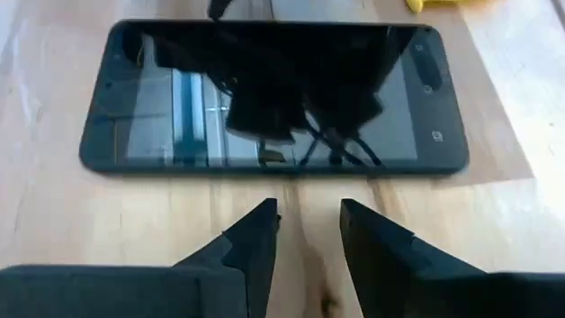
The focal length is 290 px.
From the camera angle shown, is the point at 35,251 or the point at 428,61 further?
the point at 428,61

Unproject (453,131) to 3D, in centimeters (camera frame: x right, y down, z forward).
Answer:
(7.1, -1.1, 12.0)

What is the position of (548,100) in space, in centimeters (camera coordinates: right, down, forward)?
(12.7, -2.8, 13.8)

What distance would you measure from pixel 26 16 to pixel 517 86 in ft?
0.799

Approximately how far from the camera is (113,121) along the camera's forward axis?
0.115 m

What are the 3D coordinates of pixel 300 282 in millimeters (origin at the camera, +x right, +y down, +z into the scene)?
(6, 43, 102)

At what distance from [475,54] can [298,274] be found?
0.455ft

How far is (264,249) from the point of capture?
0.233 feet

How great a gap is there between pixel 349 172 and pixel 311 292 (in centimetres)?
4.6

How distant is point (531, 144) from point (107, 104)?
18.3 centimetres

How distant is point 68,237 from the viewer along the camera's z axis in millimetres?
105

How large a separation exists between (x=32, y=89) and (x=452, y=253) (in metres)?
0.189

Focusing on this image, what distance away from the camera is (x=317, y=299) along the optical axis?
0.329 feet

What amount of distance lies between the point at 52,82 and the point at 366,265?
150 millimetres

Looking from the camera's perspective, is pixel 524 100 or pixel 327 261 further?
pixel 524 100

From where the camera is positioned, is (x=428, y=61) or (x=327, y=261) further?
(x=428, y=61)

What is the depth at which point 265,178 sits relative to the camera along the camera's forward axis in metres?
0.115

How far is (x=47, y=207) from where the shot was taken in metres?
0.109

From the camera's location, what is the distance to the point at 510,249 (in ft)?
0.366

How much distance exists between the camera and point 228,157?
11.1cm

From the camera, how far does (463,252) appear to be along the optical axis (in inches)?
4.33
